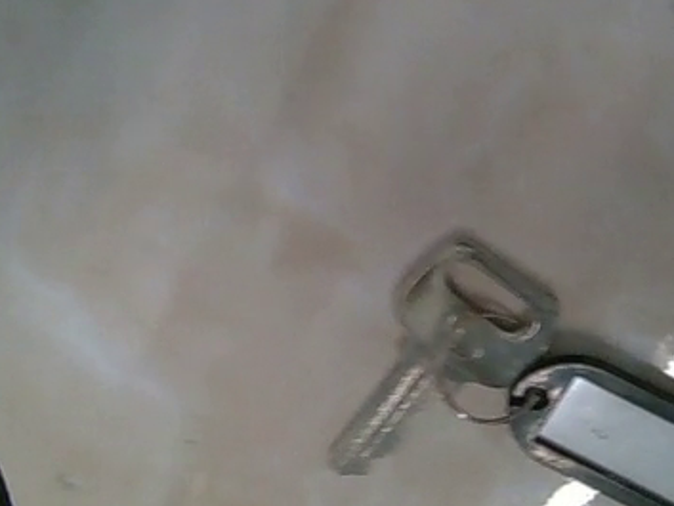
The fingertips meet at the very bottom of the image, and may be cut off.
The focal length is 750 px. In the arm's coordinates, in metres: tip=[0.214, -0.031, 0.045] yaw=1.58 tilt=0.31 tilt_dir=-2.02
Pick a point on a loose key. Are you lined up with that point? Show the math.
Loose key: at (434, 354)
Spot straight below the gripper: (437, 353)
Error right in the picture ~ 0.000 m
Error up in the picture ~ 0.000 m
Picture right, in the arm's axes = (cos(yaw), sin(yaw)) = (cos(1.58), sin(1.58)) = (-0.009, 1.000)
Picture up, in the arm's axes = (-sin(yaw), cos(yaw)) = (-1.000, -0.009)
Move = error right * picture right + error up * picture up = 0.000 * (-0.009, 1.000) + 0.000 * (-1.000, -0.009) = (0.000, 0.000) m
Target = tip + move = (0.214, -0.031) + (0.000, 0.000) = (0.214, -0.031) m
Distance to move = sqrt(0.000**2 + 0.000**2) = 0.000 m
Lined up (within 0.02 m)? 0.000 < 0.02, so yes
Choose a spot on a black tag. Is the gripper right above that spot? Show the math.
Black tag: at (636, 440)
Spot straight below the gripper: (437, 353)
Error right in the picture ~ 0.034 m
Error up in the picture ~ -0.010 m
Picture right, in the arm's axes = (cos(yaw), sin(yaw)) = (cos(1.58), sin(1.58)) = (-0.009, 1.000)
Picture up, in the arm's axes = (-sin(yaw), cos(yaw)) = (-1.000, -0.009)
Move = error right * picture right + error up * picture up = 0.034 * (-0.009, 1.000) + (-0.010) * (-1.000, -0.009) = (0.010, 0.034) m
Target = tip + move = (0.214, -0.031) + (0.010, 0.034) = (0.224, 0.003) m
Distance to move = sqrt(0.010**2 + 0.034**2) = 0.035 m
Lined up (within 0.02 m)? 0.035 >= 0.02, so no
